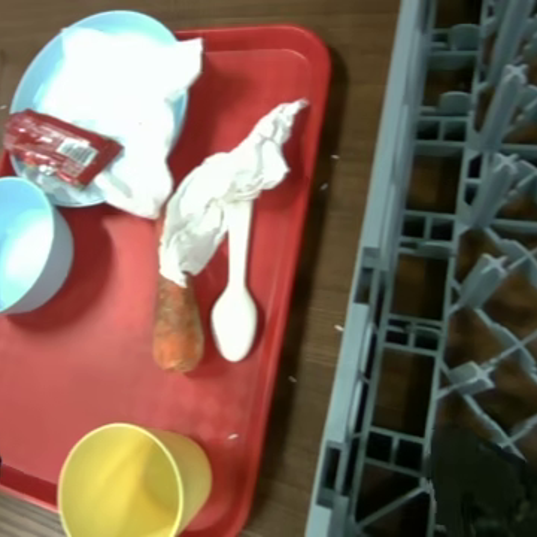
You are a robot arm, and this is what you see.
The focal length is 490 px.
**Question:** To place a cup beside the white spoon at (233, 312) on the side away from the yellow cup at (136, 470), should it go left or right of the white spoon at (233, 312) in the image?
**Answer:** Right

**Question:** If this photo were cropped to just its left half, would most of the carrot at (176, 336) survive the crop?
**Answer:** Yes

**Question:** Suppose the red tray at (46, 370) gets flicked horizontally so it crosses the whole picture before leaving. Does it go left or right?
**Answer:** Right

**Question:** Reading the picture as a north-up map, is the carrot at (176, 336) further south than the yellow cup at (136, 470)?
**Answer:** No

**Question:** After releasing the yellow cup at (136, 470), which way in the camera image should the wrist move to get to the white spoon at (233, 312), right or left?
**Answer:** Right

